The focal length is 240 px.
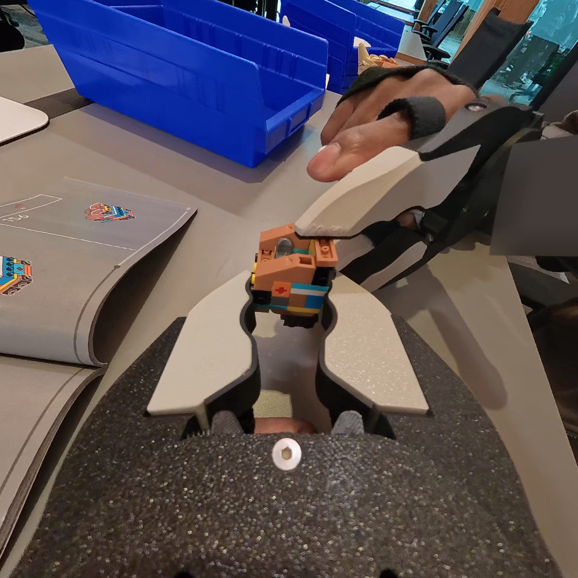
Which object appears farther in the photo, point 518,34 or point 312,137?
point 518,34

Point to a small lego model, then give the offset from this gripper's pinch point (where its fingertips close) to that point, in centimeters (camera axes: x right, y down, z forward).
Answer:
(290, 275), offset (0.1, 0.4, -4.5)

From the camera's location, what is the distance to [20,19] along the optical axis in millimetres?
2323

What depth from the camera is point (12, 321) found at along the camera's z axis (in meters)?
0.12

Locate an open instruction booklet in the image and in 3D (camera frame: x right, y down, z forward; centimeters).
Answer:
(78, 265), at (-12.5, -1.4, 14.4)

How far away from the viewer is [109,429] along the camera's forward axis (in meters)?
0.06

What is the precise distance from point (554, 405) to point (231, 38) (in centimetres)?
59.0

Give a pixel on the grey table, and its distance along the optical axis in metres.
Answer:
(234, 187), 0.278 metres

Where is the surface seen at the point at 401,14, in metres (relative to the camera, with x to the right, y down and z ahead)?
(1.784, -4.336, 3.836)

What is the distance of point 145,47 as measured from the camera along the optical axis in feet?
0.80

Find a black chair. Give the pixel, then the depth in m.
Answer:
[494,47], 0.691 m

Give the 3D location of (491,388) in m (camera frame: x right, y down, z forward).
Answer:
(0.159, 0.078, 0.190)

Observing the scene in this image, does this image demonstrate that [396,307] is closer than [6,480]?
No

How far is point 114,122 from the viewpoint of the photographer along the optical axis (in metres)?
0.31

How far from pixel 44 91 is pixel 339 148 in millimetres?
451

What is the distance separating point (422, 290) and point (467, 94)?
159mm

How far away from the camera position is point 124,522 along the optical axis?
4.1 cm

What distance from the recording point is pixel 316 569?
0.121 ft

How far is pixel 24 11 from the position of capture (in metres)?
2.46

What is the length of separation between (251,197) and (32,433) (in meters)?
0.24

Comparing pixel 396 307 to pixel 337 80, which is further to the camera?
pixel 337 80
